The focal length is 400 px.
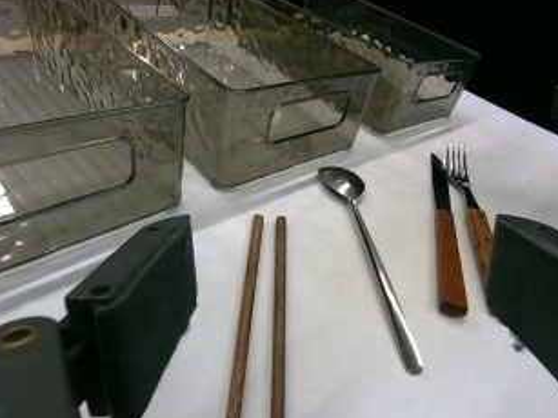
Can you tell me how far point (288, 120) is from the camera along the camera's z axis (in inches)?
12.50

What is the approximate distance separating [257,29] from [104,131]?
0.913 feet

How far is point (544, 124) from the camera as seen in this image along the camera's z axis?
0.56 m

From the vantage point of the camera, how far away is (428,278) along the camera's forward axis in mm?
252

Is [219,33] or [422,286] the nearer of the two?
[422,286]

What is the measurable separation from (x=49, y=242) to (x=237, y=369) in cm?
11.6

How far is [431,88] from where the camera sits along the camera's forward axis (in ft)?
1.30

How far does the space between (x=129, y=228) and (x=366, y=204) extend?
169mm

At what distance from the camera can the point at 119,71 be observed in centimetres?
26.8

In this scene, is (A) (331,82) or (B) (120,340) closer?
(B) (120,340)

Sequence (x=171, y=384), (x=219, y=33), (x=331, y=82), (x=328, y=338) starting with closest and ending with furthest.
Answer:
1. (x=171, y=384)
2. (x=328, y=338)
3. (x=331, y=82)
4. (x=219, y=33)

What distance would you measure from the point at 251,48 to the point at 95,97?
0.614 ft

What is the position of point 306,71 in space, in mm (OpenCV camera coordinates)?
(27, -134, 385)

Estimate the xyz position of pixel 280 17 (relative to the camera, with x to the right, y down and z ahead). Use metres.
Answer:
(0.002, -0.188, 0.387)

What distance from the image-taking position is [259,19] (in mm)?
412

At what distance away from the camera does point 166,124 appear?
0.705 feet

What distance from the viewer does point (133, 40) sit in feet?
0.99

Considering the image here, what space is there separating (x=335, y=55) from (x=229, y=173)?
160 millimetres

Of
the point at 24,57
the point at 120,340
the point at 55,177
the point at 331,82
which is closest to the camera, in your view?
the point at 120,340

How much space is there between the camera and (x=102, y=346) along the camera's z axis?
66 millimetres

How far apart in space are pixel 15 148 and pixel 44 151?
1.1cm

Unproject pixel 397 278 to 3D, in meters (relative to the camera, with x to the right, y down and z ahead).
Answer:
(0.076, 0.045, 0.248)

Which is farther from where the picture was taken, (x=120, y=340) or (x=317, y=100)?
(x=317, y=100)
